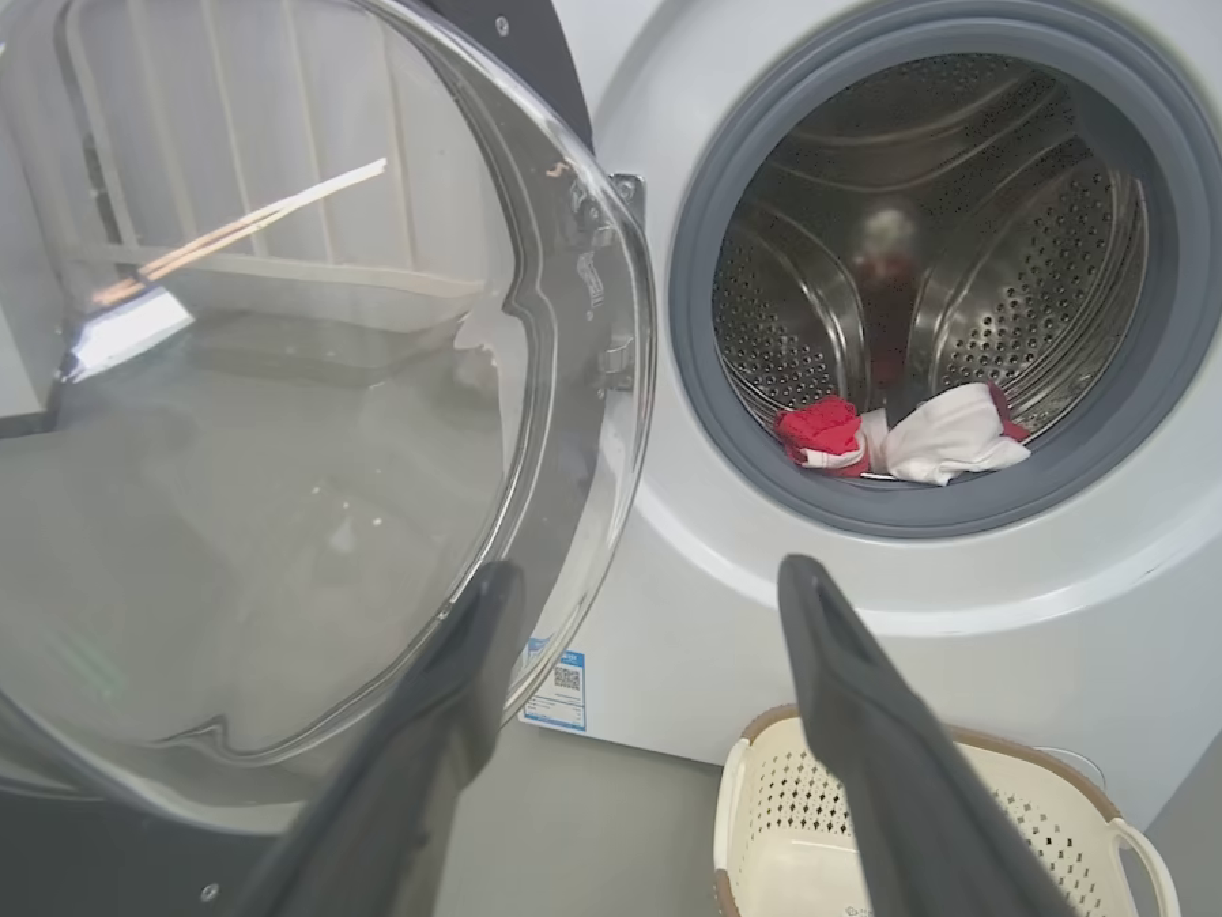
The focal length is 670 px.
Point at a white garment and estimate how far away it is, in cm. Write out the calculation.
Location: (947, 441)
Opposite edges: (870, 458), (1001, 421)
Apparent span = √((1001 − 870)² + (458 − 421)²) = 136 px
Actual span ≈ 10.8 cm
Depth = focal length × actual span ÷ apparent span = 670 × 10.8 ÷ 136 = 53.2 cm
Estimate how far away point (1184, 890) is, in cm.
56.3
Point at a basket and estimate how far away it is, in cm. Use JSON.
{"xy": [789, 880], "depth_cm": 56.7}
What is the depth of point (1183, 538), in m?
0.441
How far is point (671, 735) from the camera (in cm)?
64.3
